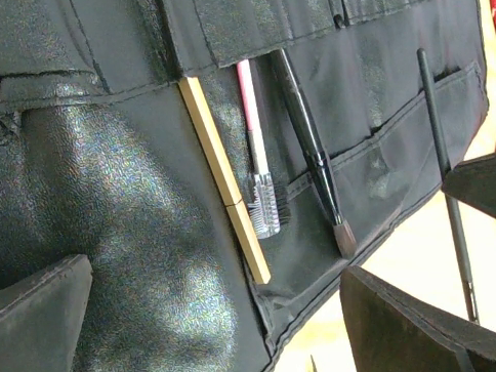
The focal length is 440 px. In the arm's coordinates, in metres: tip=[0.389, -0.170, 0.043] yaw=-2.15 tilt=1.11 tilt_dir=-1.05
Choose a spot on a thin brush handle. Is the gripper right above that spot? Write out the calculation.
Thin brush handle: pixel (244, 71)
Where the gripper would land: (163, 266)
Offset right in the picture ≈ 0.037 m
Offset up in the picture ≈ 0.085 m
Picture right, in the arm's axes = (cos(yaw), sin(yaw)) = (cos(-2.15), sin(-2.15)) = (-0.547, -0.837)
Picture up, in the arm's axes = (-sin(yaw), cos(yaw)) = (0.837, -0.547)
Move = offset right × picture right + offset up × picture up = 0.037 × (-0.547, -0.837) + 0.085 × (0.837, -0.547) = (0.051, -0.077) m
Target = tip + move = (0.389, -0.170) + (0.051, -0.077) = (0.440, -0.247) m
Length of the move = √(0.051² + (-0.077)²) = 0.092 m
Lined up (within 0.02 m)? 0.092 ≥ 0.02, so no
